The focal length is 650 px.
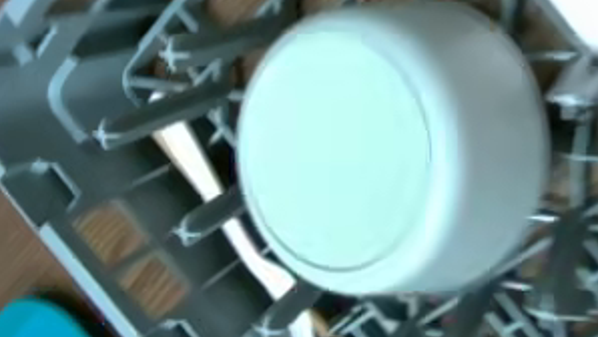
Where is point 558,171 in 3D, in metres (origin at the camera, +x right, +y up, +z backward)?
(0.114, -0.002, -0.273)

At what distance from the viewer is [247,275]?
0.362 metres

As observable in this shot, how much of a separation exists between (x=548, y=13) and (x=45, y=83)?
237mm

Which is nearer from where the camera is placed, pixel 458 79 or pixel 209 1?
pixel 458 79

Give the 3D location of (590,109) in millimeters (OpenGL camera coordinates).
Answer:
(121, 24, -254)

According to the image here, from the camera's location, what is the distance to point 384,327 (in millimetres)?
342

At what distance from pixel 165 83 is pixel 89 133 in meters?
0.047

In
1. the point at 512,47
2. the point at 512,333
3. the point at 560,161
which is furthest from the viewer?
the point at 512,333

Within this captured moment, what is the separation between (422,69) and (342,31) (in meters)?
0.031

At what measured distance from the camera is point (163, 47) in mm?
370

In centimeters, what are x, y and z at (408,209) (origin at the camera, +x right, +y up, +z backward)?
(3.8, -1.4, -22.1)

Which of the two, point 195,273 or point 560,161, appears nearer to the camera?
point 560,161

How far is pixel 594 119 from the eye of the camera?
25.7 centimetres

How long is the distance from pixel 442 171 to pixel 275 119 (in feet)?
0.206

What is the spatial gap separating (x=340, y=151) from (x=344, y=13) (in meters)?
0.049

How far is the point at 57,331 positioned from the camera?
1.658ft

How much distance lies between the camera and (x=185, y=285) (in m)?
0.338

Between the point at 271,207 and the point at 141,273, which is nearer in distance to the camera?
the point at 271,207

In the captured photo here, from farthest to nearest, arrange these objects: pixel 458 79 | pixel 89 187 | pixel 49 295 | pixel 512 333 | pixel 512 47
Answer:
pixel 49 295 → pixel 89 187 → pixel 512 333 → pixel 512 47 → pixel 458 79

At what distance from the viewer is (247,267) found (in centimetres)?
36.6

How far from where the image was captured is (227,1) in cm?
35.0

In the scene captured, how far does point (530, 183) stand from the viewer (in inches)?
9.50

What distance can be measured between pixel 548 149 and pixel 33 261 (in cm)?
37.9
